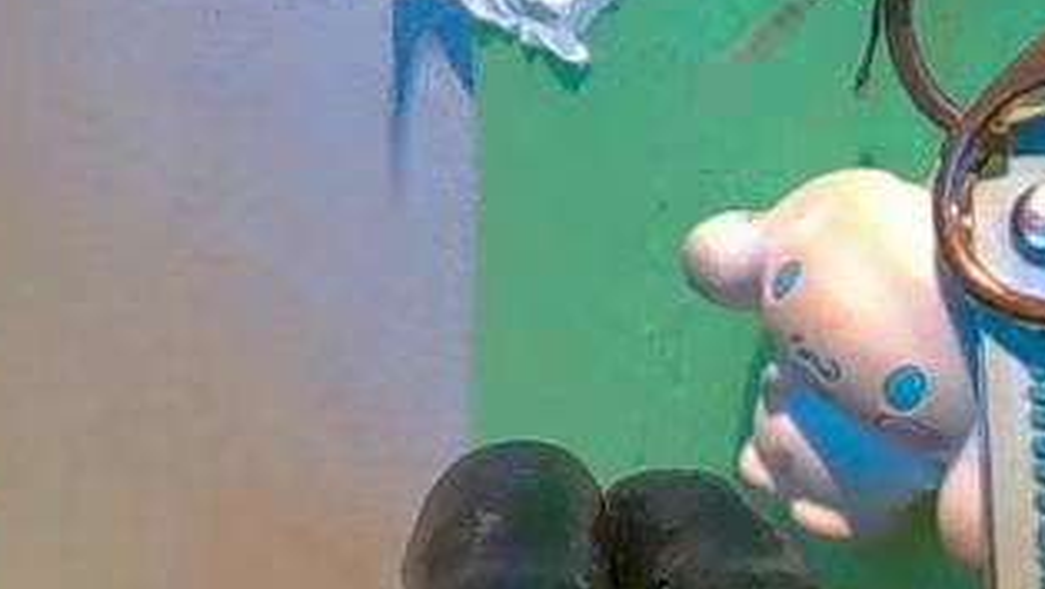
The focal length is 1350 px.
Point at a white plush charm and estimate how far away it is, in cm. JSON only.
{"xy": [866, 420], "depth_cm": 14.5}
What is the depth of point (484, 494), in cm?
8.9
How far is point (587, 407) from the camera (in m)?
0.222
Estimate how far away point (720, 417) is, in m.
0.197
